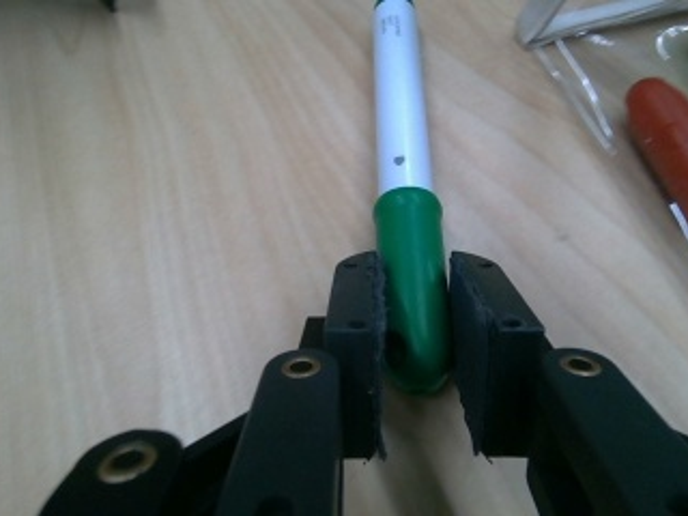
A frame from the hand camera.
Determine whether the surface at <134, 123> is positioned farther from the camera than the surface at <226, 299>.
yes
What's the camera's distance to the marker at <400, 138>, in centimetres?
12.8
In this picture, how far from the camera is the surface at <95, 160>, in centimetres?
14.3
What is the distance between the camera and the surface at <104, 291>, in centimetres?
12.1
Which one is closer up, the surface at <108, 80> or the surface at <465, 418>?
surface at <465, 418>
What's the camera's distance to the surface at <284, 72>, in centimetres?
16.0
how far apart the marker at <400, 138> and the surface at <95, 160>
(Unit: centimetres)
9.0
